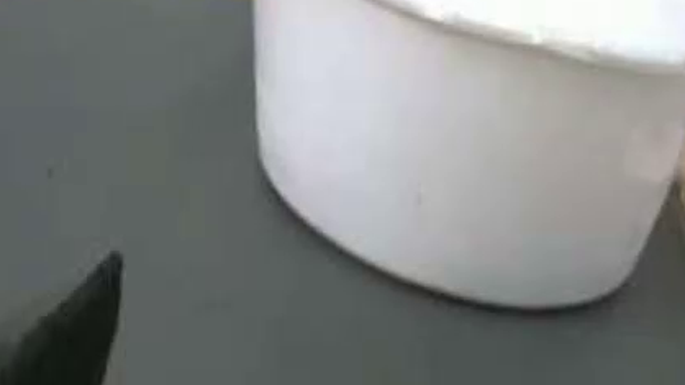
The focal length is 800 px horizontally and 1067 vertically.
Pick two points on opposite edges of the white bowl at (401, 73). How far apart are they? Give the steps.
Actual span ≈ 18.1 cm
Edge pixels: (253, 18), (674, 175)
Span in pixels = √((674 − 253)² + (175 − 18)²) = 449 px
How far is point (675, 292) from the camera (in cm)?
37.4
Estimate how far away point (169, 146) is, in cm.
38.3
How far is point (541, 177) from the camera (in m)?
0.299
